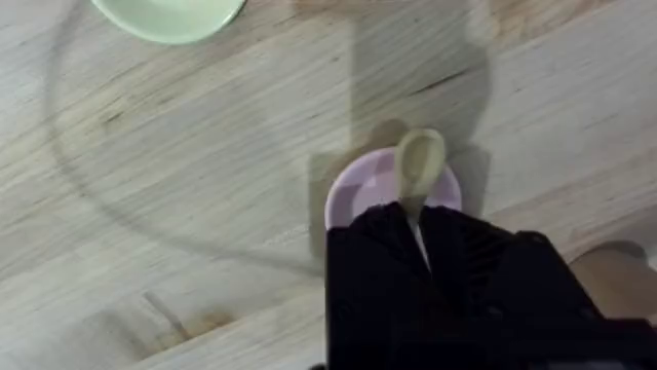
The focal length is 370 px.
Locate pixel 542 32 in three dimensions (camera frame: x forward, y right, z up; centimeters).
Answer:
(19.6, 11.4, 8.2)

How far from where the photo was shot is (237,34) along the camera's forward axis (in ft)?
0.612

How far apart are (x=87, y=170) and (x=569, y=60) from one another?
270 millimetres

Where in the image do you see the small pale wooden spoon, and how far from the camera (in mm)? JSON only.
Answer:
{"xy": [419, 164], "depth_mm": 200}

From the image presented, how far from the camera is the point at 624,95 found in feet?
0.693

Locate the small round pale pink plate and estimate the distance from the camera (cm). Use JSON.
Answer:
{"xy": [359, 190], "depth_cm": 21.7}

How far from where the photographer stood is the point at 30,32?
180 millimetres

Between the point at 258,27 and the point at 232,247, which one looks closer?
the point at 258,27

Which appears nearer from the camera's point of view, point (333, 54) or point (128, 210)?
point (333, 54)

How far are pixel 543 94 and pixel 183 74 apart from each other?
195mm

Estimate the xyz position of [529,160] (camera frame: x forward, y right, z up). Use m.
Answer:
(0.222, 0.121, 0.017)

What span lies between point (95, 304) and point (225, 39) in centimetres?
18.5

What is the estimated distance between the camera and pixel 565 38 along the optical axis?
0.198m

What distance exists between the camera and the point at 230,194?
218 millimetres

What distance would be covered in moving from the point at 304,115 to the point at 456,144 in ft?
0.291

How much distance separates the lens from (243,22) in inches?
7.27

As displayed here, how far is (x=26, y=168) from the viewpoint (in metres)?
0.204

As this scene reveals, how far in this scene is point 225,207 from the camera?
8.68 inches

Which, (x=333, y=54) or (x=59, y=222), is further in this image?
(x=59, y=222)
